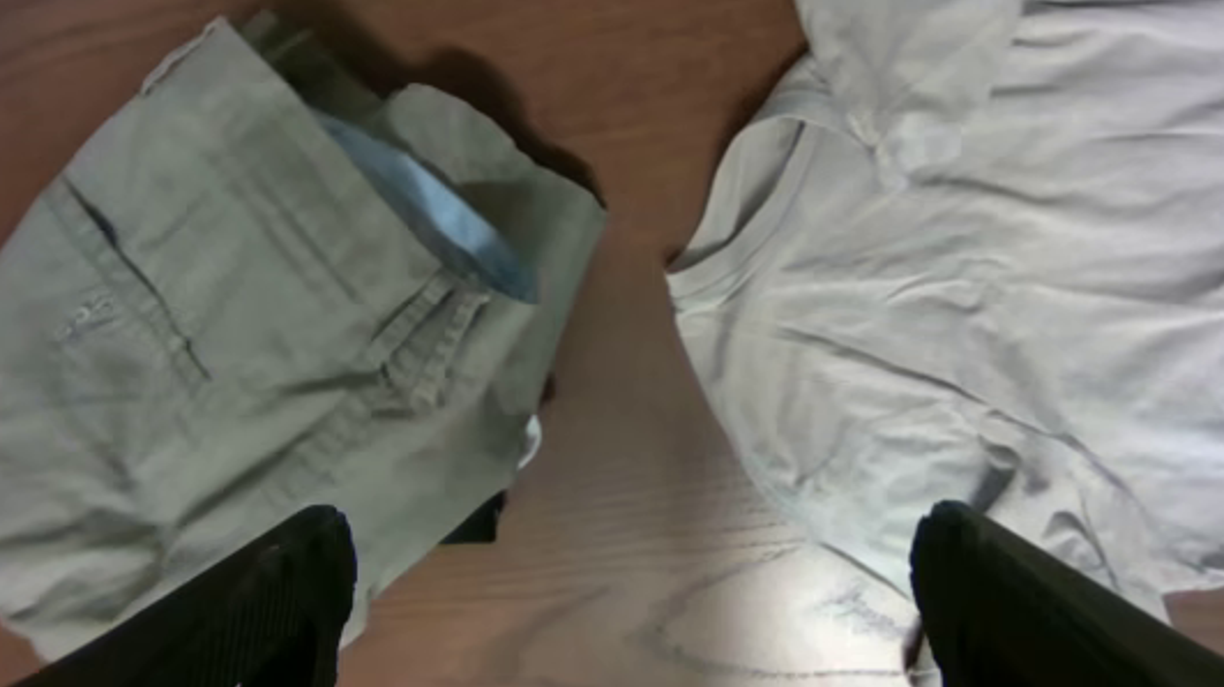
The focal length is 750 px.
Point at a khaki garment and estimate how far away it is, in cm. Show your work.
Location: (217, 358)
Edge pixels: (29, 638), (464, 106)
Size in the image = sqrt((464 - 29)**2 + (638 - 106)**2) = 687 px
Physical size ~ 28.6 cm
Distance from the camera = focal length * physical size / size in the image = 750 * 28.6 / 687 = 31.2 cm
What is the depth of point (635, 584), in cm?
41.9
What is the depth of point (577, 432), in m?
0.417
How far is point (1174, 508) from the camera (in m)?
0.374
